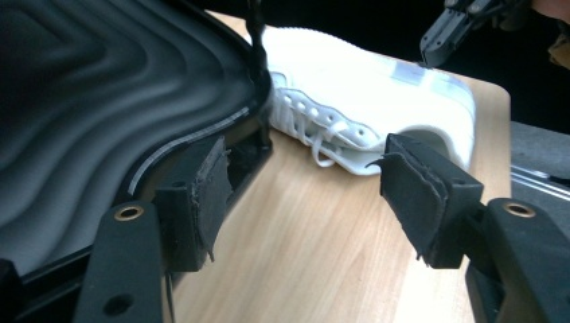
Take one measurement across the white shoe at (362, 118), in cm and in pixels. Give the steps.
Physical size ≈ 12.3 cm
Endpoints: (350, 171), (377, 54)
Apparent size = √((377 − 350)² + (171 − 54)²) = 120 px
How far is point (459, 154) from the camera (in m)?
0.252
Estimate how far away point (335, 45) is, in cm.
29.0
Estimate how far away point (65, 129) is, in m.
0.184
